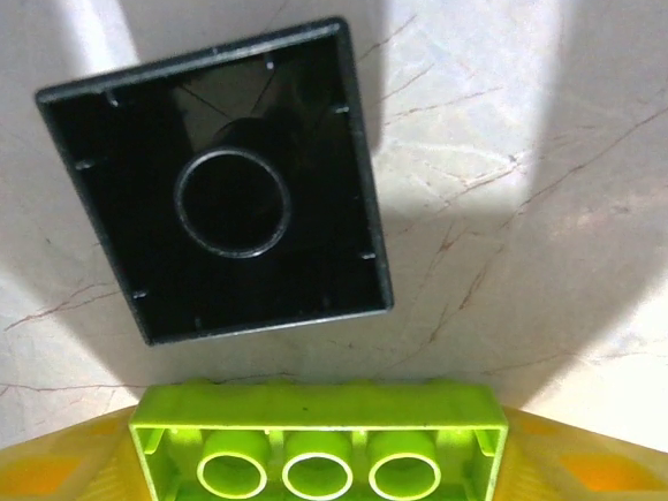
Operator: Would a depth camera at this viewpoint give the lime green long brick at [275, 457] a lesser depth reading than the tiny black cube brick at [219, 164]?
Robot: no
Operator: Starting at the middle of the photo, does the path to the tiny black cube brick at [219, 164] head towards or away from the left border?
Robot: towards
Operator: If an ultrasonic sensor beside the lens pinged both, which echo would return first: the lime green long brick at [275, 457] or the tiny black cube brick at [219, 164]?
Robot: the tiny black cube brick
